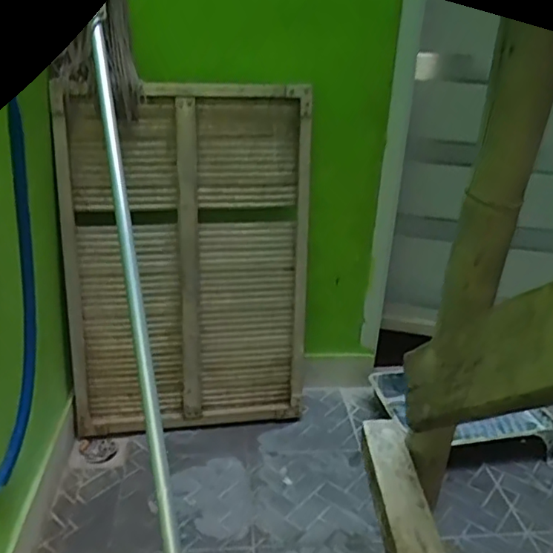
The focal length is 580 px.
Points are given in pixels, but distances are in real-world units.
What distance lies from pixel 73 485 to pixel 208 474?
0.258 metres

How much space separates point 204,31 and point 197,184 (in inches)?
24.08

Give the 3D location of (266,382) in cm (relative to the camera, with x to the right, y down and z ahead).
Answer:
(-2.2, 23.8, 130.3)

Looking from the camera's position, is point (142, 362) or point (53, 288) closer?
point (142, 362)

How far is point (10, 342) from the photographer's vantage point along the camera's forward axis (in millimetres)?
821

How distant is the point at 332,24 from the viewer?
124.1 cm

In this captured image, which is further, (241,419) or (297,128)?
(241,419)

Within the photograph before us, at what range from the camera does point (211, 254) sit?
1212mm

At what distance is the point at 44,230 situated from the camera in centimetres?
111.2

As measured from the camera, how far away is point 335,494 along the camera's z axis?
1.119 metres

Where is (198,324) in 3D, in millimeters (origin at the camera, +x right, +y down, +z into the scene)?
(-167, 103, 1246)

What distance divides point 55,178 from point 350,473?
81.1cm

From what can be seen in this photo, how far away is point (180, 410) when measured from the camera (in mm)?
1273

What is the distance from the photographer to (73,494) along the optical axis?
1.100 meters

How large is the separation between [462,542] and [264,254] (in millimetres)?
657

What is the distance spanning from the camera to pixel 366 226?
1.322 metres

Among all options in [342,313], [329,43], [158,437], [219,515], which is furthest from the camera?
[342,313]

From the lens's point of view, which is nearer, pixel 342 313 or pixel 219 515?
pixel 219 515

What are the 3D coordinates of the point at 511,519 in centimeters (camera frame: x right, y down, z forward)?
(42.8, 44.3, 106.3)

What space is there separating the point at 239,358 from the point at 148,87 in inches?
23.10

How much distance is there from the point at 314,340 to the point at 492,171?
0.902 m

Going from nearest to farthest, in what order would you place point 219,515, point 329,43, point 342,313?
point 219,515, point 329,43, point 342,313

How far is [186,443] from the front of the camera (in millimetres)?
1243
